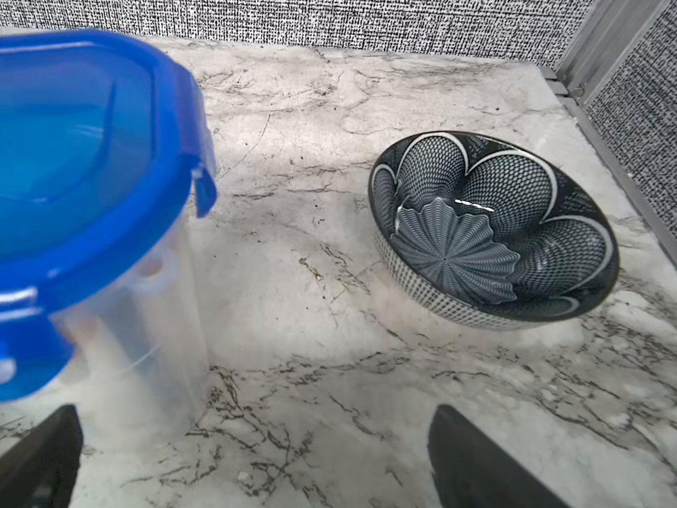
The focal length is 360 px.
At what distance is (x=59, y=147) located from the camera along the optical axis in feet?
0.23

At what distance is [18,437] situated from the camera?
0.14 metres

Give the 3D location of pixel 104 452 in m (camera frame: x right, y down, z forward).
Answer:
(-0.107, 0.086, 0.151)

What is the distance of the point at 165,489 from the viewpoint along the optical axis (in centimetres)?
15.1

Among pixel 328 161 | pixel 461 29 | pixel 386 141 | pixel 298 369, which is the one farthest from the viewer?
pixel 461 29

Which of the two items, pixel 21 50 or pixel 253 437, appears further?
pixel 253 437

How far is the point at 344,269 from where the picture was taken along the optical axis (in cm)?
23.8

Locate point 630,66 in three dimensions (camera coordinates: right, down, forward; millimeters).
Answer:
(277, -174, 413)

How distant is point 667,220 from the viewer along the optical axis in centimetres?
38.7

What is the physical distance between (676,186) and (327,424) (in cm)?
38.5

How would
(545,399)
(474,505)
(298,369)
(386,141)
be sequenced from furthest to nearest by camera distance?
1. (386,141)
2. (545,399)
3. (298,369)
4. (474,505)

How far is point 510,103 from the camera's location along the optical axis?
0.39 m

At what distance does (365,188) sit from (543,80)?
10.23 inches

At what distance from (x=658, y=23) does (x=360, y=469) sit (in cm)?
45.2

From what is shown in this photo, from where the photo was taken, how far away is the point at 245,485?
160 millimetres

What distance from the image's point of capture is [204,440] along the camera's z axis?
0.17 metres

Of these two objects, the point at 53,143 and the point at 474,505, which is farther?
the point at 474,505

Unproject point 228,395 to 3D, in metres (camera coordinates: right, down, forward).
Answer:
(-0.056, 0.067, 0.178)

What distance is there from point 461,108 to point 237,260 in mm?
269

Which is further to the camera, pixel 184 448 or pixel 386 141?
pixel 386 141

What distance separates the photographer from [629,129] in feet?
1.40

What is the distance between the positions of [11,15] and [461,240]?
53.8cm

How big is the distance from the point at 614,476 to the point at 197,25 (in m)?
0.46
